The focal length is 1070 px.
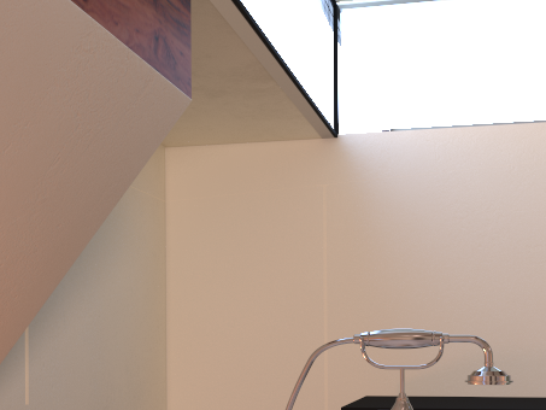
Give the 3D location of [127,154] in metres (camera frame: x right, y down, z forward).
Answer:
(-0.32, -0.11, 2.36)

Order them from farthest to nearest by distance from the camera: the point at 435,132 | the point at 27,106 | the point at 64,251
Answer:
the point at 435,132
the point at 64,251
the point at 27,106

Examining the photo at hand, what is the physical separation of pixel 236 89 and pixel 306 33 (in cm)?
62

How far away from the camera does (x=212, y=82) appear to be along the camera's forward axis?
3851 millimetres

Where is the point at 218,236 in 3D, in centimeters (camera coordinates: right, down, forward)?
(-25, 15, 494)

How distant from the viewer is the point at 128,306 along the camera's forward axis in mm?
4408

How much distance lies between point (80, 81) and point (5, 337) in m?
0.74

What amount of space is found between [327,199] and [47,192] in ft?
9.27

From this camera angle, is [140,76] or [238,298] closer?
[140,76]

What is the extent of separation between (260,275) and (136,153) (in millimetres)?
2525

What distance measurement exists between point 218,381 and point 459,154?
4.81ft

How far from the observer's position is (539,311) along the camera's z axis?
4.63m

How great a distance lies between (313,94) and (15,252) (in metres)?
2.58

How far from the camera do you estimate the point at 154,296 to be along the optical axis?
4.78 m

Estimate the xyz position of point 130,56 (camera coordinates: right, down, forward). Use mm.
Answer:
(-275, -284, 2086)

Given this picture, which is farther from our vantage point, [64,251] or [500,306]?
[500,306]

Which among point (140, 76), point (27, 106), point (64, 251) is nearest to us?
point (27, 106)

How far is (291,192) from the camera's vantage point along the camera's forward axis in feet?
16.1

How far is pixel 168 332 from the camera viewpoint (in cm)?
493

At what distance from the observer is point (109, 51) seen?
1997 millimetres

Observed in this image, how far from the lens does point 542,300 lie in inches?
182

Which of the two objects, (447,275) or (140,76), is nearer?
(140,76)

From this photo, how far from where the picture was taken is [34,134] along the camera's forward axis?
194 centimetres
